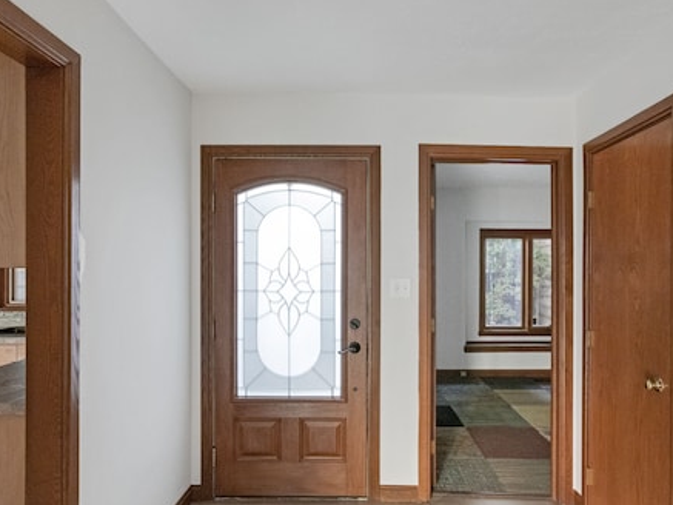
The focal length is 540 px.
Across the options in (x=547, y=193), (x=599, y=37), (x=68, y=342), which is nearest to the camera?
(x=68, y=342)

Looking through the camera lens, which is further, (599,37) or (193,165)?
(193,165)

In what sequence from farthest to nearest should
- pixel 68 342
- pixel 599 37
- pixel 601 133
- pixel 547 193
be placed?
pixel 547 193 > pixel 601 133 > pixel 599 37 > pixel 68 342

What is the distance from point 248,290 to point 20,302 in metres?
2.57

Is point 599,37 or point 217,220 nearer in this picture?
point 599,37

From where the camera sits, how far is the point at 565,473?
3168mm

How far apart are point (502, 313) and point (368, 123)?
468cm

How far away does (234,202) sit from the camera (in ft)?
11.0

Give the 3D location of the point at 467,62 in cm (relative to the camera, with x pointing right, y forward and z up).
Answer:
(67, 276, 96)

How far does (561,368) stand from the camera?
10.5 feet

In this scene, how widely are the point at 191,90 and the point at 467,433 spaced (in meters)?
3.50

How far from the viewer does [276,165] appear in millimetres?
3350

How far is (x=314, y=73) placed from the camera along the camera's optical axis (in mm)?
2949

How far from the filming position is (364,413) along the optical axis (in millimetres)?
3269

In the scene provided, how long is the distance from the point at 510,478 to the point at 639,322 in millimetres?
1645

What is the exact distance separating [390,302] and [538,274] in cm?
460

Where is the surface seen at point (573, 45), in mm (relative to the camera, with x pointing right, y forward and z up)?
(1123, 2542, 977)

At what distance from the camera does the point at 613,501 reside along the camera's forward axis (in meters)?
2.68

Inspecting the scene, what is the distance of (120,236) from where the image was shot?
92.5 inches

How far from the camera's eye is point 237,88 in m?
3.22

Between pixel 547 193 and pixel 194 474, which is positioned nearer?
pixel 194 474

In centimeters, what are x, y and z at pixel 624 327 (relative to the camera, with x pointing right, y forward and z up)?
(143, 261, -37)

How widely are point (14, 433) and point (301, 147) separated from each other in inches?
82.4
